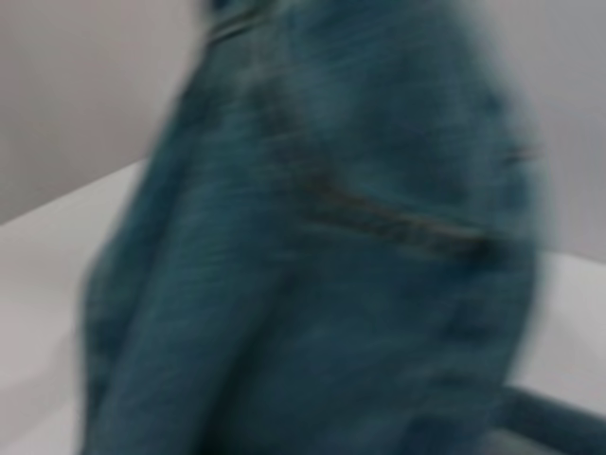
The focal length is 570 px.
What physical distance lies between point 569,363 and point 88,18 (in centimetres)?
62.7

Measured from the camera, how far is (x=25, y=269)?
516 mm

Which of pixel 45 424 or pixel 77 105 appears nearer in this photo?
pixel 45 424

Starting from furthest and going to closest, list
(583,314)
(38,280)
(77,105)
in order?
(77,105) → (38,280) → (583,314)

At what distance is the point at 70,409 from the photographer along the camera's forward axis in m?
0.347

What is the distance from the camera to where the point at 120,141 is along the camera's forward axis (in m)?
0.785

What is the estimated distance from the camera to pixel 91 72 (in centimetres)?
73.5

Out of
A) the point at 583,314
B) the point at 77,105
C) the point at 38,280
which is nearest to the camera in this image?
the point at 583,314

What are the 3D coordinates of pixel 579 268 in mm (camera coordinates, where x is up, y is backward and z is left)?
(-25, -359, -167)

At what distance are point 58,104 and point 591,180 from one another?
2.421 feet

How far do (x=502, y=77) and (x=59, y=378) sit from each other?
1.118ft

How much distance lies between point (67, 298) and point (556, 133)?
1.234 feet

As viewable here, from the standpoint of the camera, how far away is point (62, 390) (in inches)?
14.33

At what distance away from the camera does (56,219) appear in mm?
598

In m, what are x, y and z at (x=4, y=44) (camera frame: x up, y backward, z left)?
(0.268, -0.840, 0.443)

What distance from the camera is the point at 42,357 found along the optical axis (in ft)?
1.309

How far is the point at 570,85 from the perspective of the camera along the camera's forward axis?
331 millimetres

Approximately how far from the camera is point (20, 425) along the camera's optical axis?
346 mm

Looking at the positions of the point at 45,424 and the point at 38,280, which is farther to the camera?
the point at 38,280

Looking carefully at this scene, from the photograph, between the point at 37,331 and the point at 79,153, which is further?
the point at 79,153

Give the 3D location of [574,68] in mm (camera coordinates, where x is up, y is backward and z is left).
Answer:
(90, -325, -148)

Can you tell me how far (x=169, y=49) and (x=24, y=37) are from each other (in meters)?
0.317
